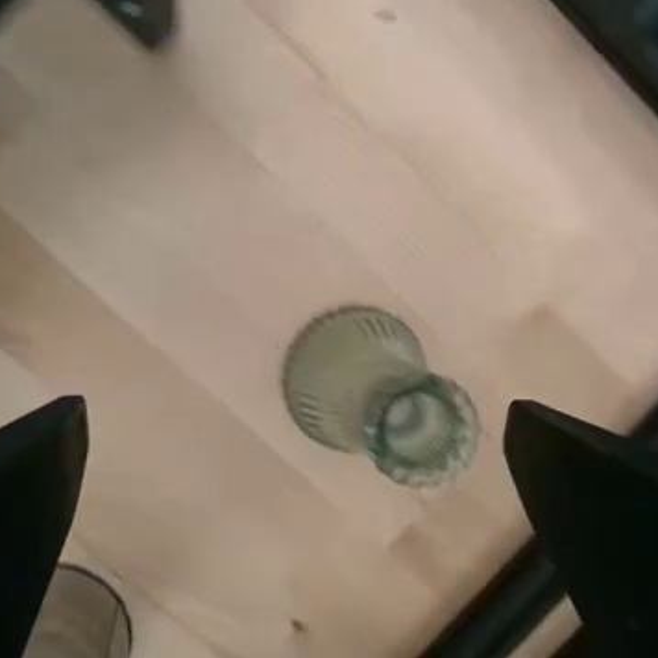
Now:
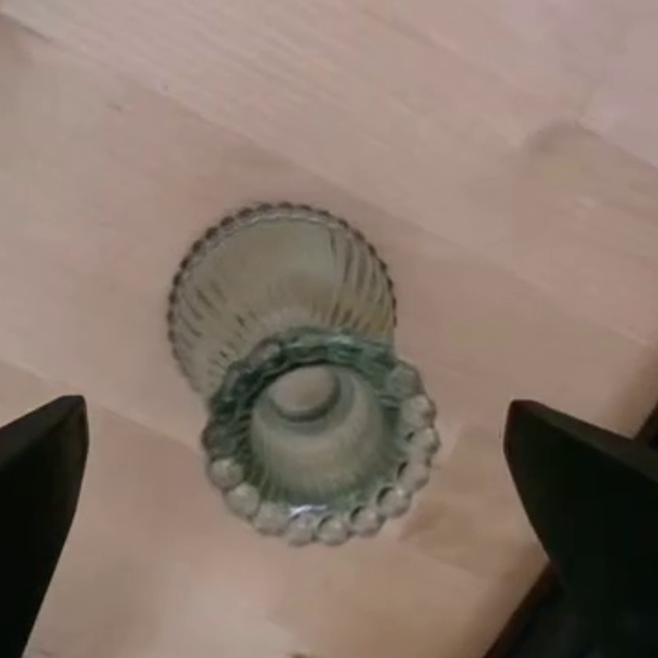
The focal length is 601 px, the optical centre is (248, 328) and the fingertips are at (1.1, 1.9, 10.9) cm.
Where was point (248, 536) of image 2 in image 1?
[289, 521]
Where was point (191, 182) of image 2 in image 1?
[326, 278]
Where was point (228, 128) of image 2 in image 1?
[359, 256]
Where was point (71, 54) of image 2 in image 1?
[286, 191]
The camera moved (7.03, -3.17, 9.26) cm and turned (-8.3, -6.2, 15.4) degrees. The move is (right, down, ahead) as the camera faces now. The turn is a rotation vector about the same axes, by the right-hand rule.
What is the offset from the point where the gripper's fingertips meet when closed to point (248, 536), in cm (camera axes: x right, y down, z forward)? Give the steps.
Match in image 1: (289, 521)
Lens distortion: small
With the camera's turn undone = (289, 521) rotated by (8.3, 6.2, -15.4) degrees = (390, 406)
Parallax in x = 390 - 248 = 142 px
Pixels from centre = 390 - 248 = 142 px
Depth = (focal length * move right - pixels from centre * move ahead) / parallax = (601 * 7.03 - 142 * 9.26) / 142 = (4225.03 - 1314.92) / 142 = 2910.11 / 142 = 20.5 cm
Right of the camera = (x - centre x) * depth / focal length = (248 - 248) * 20.5 / 601 = 0.0 cm
Down from the camera = (y - centre y) * depth / focal length = (536 - 328) * 20.5 / 601 = 7.1 cm
From the fingertips = (right, down, depth) - fingertips = (0.0, 7.1, 20.5) - (1.1, 1.9, 10.9) = (-1.1, 5.2, 9.6) cm
Between the fingers? no
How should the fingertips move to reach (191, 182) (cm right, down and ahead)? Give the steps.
Match in image 1: (326, 278)
Lens distortion: small
With the camera's turn undone = (326, 278) rotated by (8.3, 6.2, -15.4) degrees = (367, 159)
Parallax in x = 367 - 191 = 176 px
Pixels from centre = 367 - 248 = 119 px
Depth = (focal length * move right - pixels from centre * move ahead) / parallax = (601 * 7.03 - 119 * 9.26) / 176 = (4225.03 - 1101.94) / 176 = 3123.09 / 176 = 17.7 cm
Right of the camera = (x - centre x) * depth / focal length = (191 - 248) * 17.7 / 601 = -1.7 cm
Down from the camera = (y - centre y) * depth / focal length = (182 - 328) * 17.7 / 601 = -4.3 cm
From the fingertips = (right, down, depth) - fingertips = (-1.7, -4.3, 17.7) - (1.1, 1.9, 10.9) = (-2.8, -6.2, 6.8) cm
Between the fingers? no
